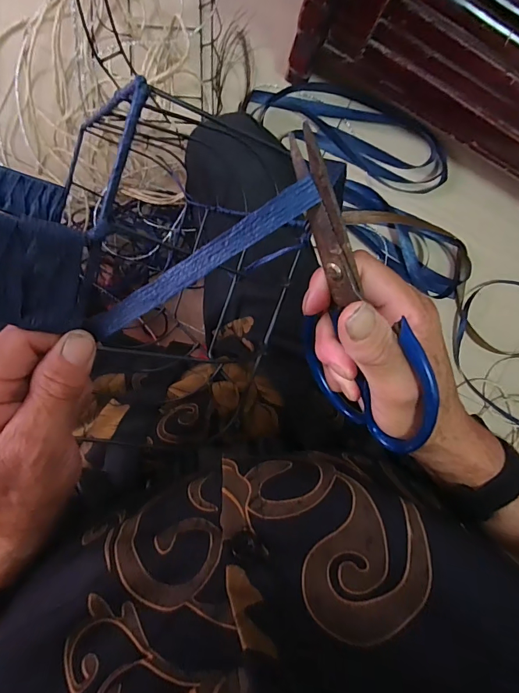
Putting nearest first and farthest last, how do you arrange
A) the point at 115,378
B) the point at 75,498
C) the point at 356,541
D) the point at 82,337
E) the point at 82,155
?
the point at 356,541, the point at 82,337, the point at 75,498, the point at 115,378, the point at 82,155

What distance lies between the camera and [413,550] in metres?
0.172

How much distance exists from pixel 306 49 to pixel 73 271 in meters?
0.712

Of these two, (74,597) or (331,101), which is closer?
(74,597)

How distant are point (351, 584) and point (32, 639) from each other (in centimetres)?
14.0

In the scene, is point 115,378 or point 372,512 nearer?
point 372,512

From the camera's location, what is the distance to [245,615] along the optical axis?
0.496 ft

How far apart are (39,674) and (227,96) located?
0.922 meters

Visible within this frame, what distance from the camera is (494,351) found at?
92.6cm

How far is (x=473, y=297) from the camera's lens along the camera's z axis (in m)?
0.920

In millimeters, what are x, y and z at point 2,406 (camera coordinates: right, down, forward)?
(-124, 29, 191)

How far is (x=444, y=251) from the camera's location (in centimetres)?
88.6

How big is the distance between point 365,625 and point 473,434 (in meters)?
0.127

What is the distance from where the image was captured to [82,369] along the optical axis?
0.208 meters

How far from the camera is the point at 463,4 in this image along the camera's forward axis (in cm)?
54.9

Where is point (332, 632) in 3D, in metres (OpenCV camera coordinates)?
(0.028, 0.110, 0.153)

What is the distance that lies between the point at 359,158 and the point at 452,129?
0.597 feet

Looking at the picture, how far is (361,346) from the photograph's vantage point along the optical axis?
181 mm

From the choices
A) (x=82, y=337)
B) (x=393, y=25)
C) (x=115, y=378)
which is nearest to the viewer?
(x=82, y=337)

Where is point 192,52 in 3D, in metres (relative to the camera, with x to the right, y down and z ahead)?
(-0.131, -0.579, 0.781)

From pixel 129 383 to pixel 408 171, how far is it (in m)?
0.758

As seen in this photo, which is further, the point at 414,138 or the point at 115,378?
the point at 414,138

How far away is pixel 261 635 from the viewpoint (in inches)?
5.67
